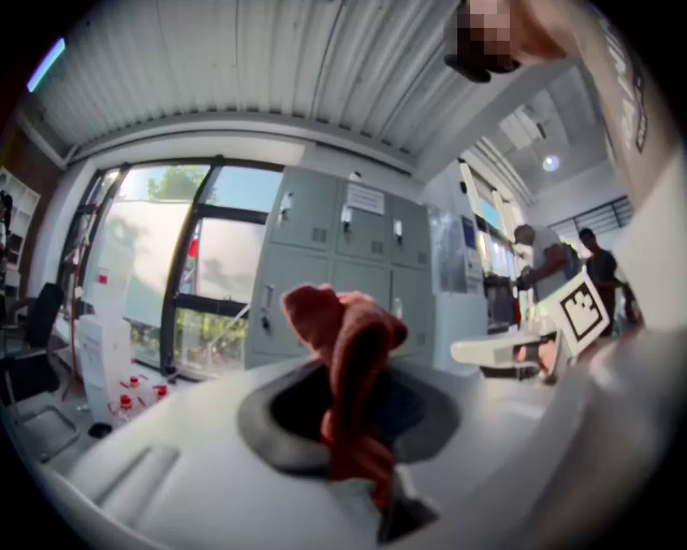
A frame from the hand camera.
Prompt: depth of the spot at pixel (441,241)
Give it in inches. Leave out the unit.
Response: 40.0

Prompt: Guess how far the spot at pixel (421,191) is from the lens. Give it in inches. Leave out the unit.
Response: 67.7

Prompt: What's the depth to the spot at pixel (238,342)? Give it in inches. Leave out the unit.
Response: 43.8

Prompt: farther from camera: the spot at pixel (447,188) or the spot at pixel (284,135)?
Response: spot at pixel (447,188)

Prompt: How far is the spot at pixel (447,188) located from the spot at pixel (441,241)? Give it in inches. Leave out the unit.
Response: 62.3

